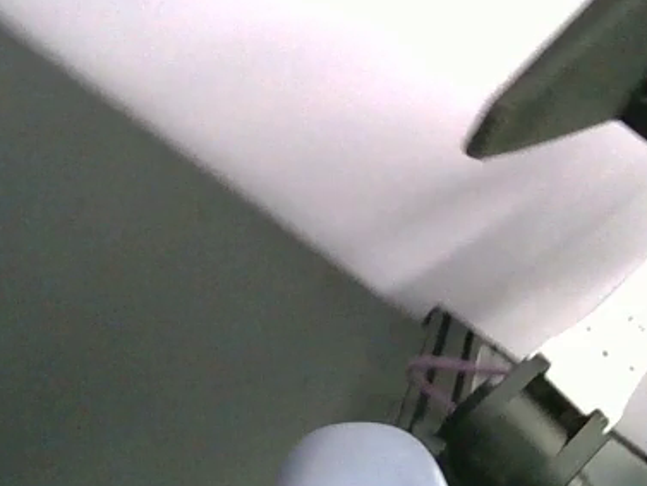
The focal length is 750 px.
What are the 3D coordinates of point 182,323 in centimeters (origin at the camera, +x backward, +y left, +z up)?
(-55.6, 10.2, -5.9)

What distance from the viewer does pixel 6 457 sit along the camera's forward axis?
40.0cm

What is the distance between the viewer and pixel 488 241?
0.753m

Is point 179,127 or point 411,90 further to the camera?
point 179,127

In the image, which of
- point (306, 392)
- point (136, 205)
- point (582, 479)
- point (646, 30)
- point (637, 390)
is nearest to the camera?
point (646, 30)

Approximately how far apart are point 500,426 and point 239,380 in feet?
0.649

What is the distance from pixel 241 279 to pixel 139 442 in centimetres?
20.9

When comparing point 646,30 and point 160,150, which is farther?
point 160,150

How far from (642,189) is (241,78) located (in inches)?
16.21

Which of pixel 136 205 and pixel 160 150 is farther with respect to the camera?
pixel 160 150

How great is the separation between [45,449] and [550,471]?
0.278 m

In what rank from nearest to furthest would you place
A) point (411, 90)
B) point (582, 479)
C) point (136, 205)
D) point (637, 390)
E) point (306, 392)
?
point (582, 479), point (306, 392), point (136, 205), point (411, 90), point (637, 390)

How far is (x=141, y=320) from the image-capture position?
0.536 metres

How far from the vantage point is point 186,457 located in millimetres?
463

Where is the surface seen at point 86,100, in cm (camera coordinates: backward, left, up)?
(-73.0, 22.8, 13.8)

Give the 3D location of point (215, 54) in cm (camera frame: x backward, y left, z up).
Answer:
(-76.3, 11.0, 19.3)

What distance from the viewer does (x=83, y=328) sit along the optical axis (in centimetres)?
49.9

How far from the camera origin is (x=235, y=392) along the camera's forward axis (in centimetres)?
53.0

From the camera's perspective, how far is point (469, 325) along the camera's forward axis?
0.794m

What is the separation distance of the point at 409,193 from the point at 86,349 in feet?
1.245

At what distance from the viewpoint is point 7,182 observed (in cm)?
57.2

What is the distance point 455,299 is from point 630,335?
0.343 m

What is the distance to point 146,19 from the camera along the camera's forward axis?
2.528 ft
